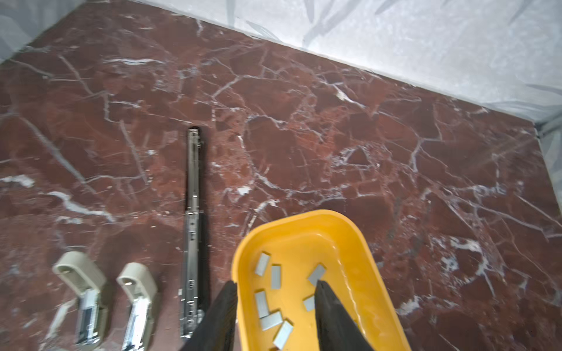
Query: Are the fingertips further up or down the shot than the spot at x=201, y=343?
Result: Up
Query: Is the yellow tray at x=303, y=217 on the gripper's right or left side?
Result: Right
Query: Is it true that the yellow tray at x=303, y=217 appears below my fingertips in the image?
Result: No
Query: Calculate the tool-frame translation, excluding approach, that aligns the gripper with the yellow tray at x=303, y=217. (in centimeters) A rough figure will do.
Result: 4 centimeters to the right, then 7 centimeters down
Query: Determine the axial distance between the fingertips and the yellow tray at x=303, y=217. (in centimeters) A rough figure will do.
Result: 14 centimeters
